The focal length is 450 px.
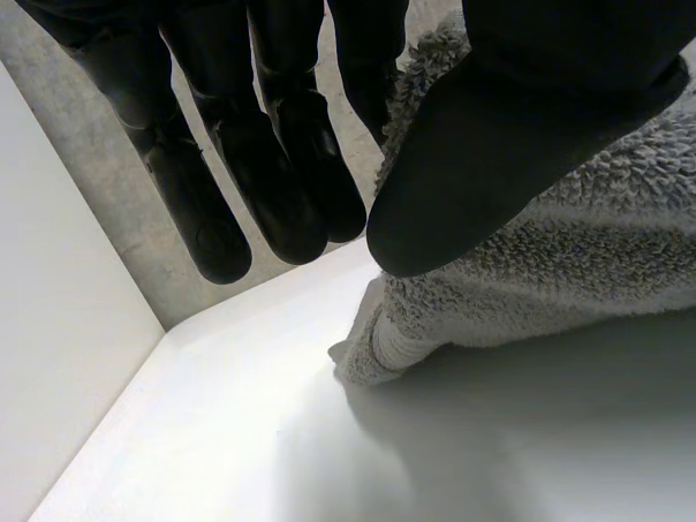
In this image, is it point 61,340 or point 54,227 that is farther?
point 54,227

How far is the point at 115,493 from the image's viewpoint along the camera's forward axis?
320mm

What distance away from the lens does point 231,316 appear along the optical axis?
63.3 cm

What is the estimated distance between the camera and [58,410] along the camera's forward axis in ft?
1.40

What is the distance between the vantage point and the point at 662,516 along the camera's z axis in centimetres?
14.5

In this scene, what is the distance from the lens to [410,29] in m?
0.67

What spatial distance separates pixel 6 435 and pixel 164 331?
346mm

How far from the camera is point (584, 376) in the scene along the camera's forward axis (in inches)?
8.57

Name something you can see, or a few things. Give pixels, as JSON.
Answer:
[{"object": "towel", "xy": [580, 252]}]

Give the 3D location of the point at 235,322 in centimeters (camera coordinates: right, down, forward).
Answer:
(-14.7, 8.0, 59.2)

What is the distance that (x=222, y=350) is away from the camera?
512mm

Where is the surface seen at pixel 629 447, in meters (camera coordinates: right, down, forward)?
(0.109, 0.073, 0.172)

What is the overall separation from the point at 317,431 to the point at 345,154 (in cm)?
49.8

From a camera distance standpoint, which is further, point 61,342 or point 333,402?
point 61,342

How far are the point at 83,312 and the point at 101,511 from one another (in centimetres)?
29.8

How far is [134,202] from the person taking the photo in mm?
687

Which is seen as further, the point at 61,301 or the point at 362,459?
the point at 61,301

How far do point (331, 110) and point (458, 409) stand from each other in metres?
0.54
